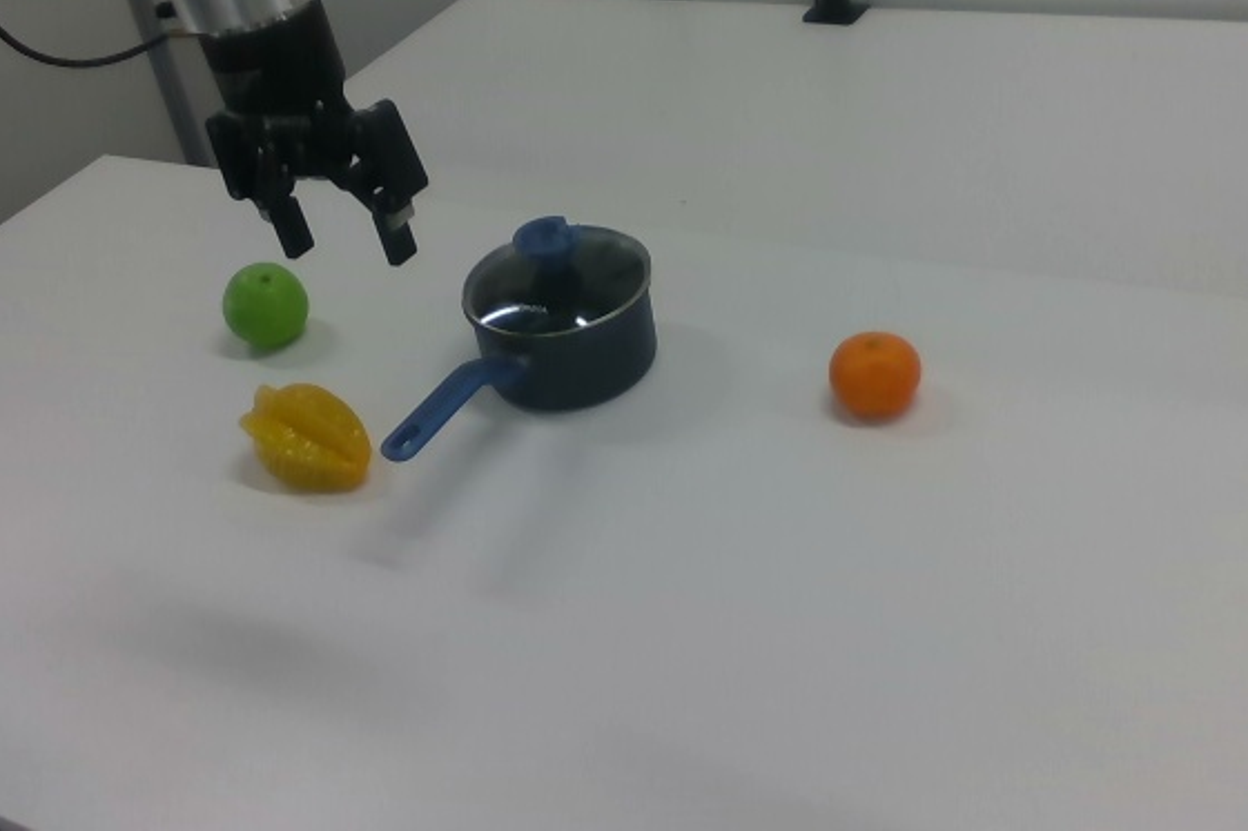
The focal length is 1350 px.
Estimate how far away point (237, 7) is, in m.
0.759
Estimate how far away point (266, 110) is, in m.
0.795
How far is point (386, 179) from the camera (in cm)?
80.8
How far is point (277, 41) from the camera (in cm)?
77.9
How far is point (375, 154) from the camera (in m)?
0.801
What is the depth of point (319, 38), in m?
0.799
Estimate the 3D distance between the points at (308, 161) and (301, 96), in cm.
4.6
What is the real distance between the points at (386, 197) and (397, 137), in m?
0.039
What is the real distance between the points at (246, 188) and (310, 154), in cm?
8.7
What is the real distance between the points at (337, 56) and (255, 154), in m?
0.111
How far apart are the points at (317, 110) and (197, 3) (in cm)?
9.2
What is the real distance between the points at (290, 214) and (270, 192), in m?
0.028
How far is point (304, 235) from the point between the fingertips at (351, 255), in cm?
4.5
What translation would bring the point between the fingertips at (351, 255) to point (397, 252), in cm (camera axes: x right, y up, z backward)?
3.7, 0.0, 3.5
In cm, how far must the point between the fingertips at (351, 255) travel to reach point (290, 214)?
5.1
